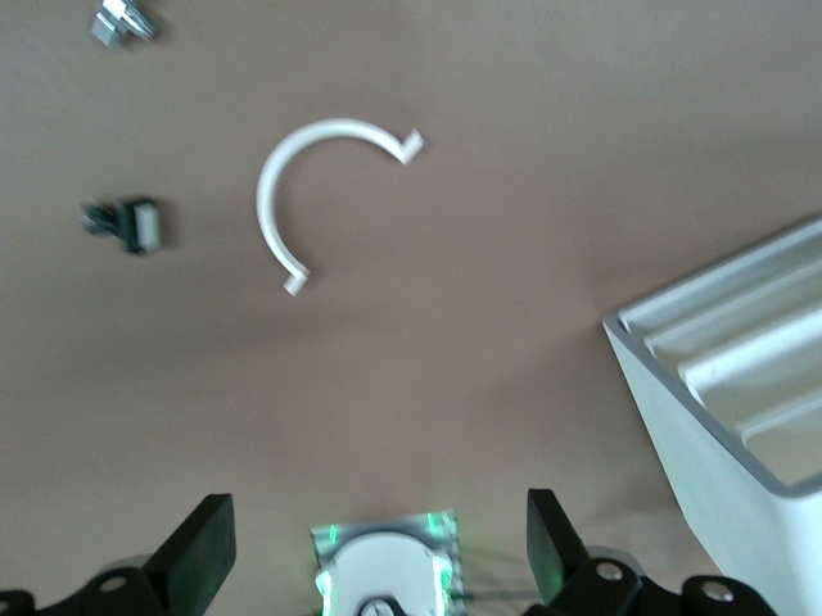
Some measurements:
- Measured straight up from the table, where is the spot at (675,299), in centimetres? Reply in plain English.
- Its height is 1.8 centimetres.
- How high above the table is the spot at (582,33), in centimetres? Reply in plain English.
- Its height is 0.0 centimetres.
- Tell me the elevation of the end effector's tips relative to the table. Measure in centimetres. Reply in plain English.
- I'd estimate 36.6 centimetres.
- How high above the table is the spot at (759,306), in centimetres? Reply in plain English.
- It's 8.5 centimetres up.
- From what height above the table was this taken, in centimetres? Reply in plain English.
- The camera is at 49.3 centimetres.
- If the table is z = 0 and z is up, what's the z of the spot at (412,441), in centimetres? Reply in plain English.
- It's 0.0 centimetres up.
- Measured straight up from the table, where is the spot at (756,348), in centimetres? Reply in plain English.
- Its height is 15.1 centimetres.
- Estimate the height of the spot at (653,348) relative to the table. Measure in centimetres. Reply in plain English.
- Its height is 8.3 centimetres.
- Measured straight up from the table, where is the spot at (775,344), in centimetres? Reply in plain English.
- It's 15.2 centimetres up.
